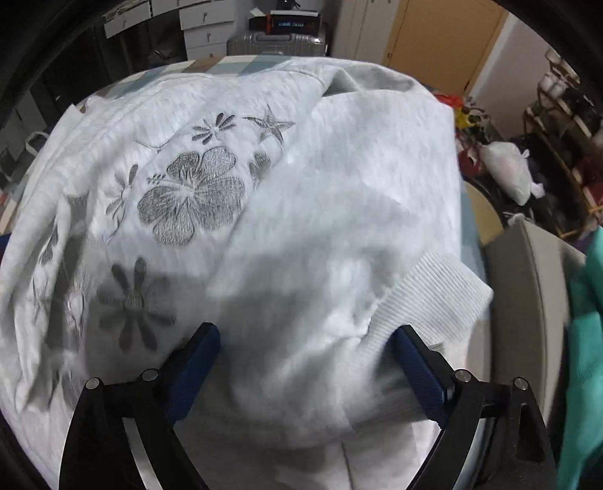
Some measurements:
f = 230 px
(1) Taking the point at (424, 282) as the closer one, how much farther is the point at (493, 201)? Answer in cm.
Solution: 64.6
(2) How far is the ribbed cuff seen at (426, 298) from me, looking through this camera? Answer in cm.
Solution: 9.7
(3) The point at (175, 415): less than 3cm from camera?
Solution: No.
